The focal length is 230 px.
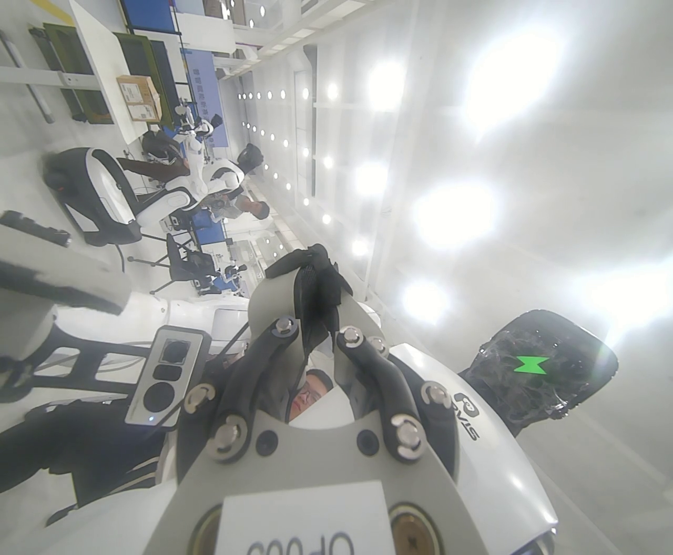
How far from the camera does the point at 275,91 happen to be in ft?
23.782

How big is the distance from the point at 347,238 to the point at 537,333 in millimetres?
6406

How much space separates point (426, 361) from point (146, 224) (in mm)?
2552

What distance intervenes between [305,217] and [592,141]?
20.845ft

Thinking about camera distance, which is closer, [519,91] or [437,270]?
[519,91]

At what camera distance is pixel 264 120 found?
25.574 feet

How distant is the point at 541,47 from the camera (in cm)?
318.2

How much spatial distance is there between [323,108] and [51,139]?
6.098 meters

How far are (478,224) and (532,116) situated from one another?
1639 mm

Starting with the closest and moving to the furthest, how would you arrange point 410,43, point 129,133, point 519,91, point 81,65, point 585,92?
point 129,133
point 81,65
point 585,92
point 519,91
point 410,43

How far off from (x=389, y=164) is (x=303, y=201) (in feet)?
10.809

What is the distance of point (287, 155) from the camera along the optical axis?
24.937ft

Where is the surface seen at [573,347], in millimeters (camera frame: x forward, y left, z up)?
(404, -430, -123)

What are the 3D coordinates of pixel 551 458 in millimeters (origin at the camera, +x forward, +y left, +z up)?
(3616, -3509, -2819)

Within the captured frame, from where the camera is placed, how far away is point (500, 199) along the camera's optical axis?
155.75 inches

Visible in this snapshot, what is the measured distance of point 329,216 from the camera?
7096 mm

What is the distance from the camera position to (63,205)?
1.622 meters

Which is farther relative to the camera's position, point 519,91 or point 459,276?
point 459,276

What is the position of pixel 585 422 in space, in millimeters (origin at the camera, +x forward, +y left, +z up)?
(3236, -3619, -2029)

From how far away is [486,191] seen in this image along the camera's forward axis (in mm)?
4075

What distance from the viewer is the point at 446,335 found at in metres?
5.305

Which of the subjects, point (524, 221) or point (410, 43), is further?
point (410, 43)

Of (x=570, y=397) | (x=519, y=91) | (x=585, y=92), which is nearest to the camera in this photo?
(x=570, y=397)
